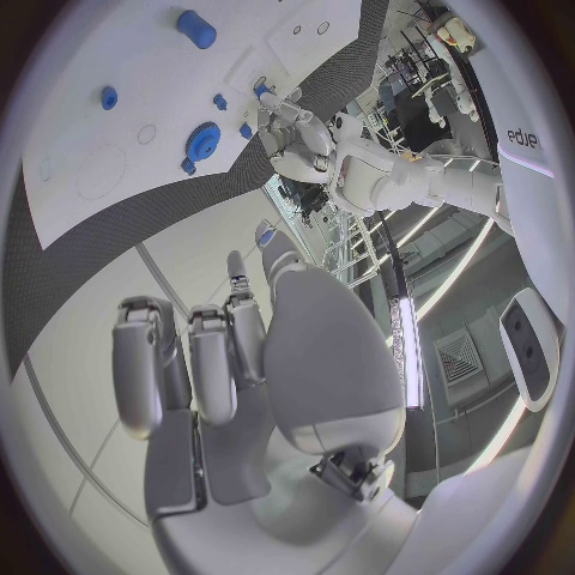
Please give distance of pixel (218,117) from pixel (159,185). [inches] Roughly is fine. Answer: 5
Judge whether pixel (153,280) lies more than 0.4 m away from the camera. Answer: Yes.
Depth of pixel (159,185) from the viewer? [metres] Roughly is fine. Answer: 0.21
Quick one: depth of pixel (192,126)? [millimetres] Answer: 167
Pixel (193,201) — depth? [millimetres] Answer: 368
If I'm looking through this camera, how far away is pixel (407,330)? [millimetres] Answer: 525
